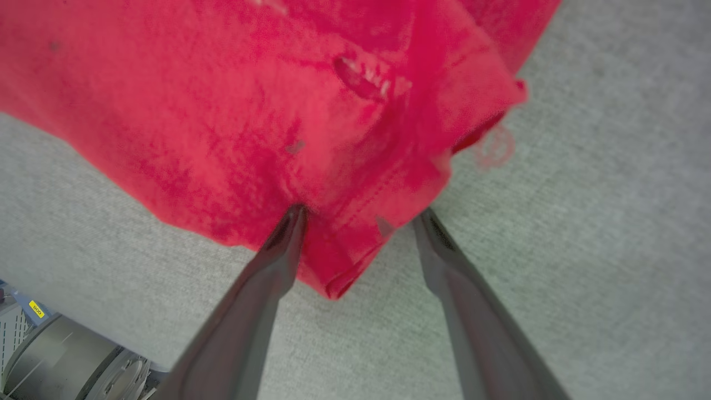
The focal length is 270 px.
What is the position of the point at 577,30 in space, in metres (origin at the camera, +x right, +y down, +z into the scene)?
(0.054, -0.040, 0.062)

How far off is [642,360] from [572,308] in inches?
1.49

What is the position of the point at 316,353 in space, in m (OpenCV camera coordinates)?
(-0.016, 0.067, 0.115)

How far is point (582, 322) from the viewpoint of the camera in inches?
3.37

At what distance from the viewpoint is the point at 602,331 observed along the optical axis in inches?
3.37

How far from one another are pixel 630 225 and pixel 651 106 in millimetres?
32

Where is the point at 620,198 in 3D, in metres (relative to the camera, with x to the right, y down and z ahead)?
(0.073, 0.000, 0.071)

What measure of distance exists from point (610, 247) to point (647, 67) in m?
0.05

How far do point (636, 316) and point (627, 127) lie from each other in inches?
2.47

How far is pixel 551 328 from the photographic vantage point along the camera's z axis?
88mm

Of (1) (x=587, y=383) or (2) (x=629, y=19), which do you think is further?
(1) (x=587, y=383)

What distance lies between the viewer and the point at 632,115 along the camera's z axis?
65 mm

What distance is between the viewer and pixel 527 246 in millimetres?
84

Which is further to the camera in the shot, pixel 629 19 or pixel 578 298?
pixel 578 298

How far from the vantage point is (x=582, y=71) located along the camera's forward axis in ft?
0.21

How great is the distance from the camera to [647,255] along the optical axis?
7.4 cm

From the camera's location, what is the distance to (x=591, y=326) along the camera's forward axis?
8.6 cm

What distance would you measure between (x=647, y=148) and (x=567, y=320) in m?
0.06

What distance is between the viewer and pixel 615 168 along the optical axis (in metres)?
0.07
